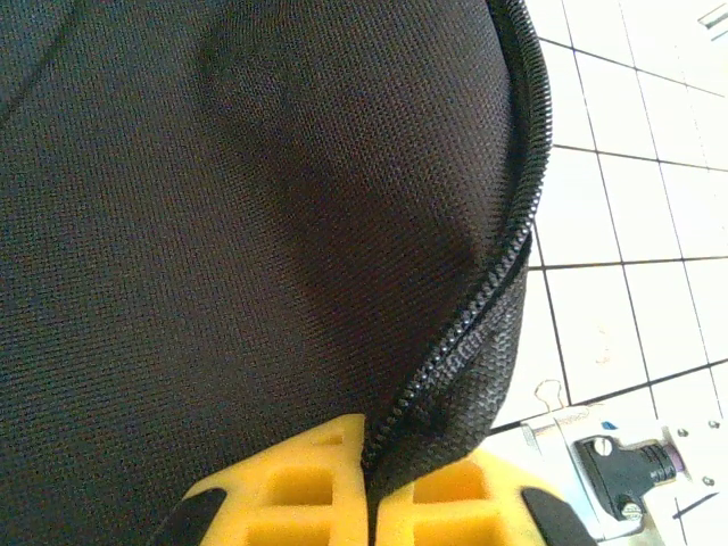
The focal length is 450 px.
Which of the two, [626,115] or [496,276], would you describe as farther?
[626,115]

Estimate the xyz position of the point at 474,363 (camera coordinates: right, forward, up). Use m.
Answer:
(0.017, 0.070, -0.014)

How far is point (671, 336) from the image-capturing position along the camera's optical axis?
392mm

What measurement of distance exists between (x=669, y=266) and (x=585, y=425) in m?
0.338

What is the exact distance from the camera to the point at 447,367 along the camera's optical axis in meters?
0.068

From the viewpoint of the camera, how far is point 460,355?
2.70 inches

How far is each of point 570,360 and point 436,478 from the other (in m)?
0.288

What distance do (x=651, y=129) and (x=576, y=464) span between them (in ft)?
1.397

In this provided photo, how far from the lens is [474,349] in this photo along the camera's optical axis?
0.229ft

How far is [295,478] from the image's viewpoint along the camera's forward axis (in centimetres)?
7.3

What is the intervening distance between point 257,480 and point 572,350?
30.9 cm

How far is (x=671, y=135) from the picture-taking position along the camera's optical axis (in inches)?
18.31

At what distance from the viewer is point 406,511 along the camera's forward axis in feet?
0.196

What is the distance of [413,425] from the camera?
0.070 m

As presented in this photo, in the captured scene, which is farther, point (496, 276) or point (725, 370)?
point (725, 370)

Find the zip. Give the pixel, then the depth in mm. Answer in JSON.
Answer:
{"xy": [449, 342], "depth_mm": 68}

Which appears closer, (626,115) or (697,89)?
(626,115)

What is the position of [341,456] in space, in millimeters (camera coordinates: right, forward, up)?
(-3, 74, -30)
